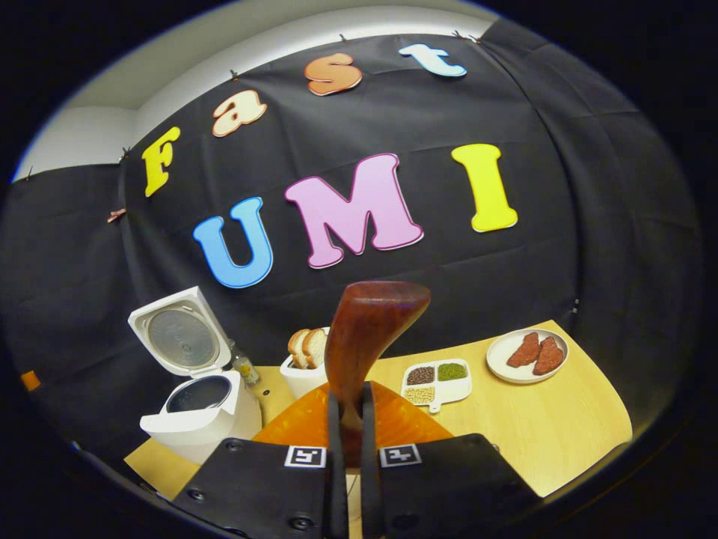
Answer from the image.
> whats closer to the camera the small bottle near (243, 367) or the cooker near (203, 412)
cooker
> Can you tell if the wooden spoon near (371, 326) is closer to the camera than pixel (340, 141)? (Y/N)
Y
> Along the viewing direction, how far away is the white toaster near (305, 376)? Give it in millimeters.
430
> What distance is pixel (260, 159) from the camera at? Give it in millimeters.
680
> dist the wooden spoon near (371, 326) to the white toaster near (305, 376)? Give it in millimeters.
421
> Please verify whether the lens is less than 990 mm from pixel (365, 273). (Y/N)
Y
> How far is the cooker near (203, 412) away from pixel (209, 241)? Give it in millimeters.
678
